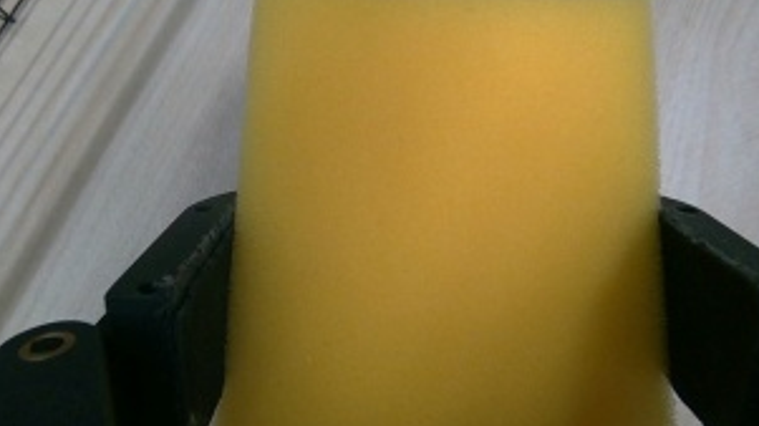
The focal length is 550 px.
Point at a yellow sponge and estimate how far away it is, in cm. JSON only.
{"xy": [445, 333], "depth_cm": 8.0}
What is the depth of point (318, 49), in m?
0.085
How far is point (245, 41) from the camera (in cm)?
14.0
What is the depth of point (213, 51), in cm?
13.9
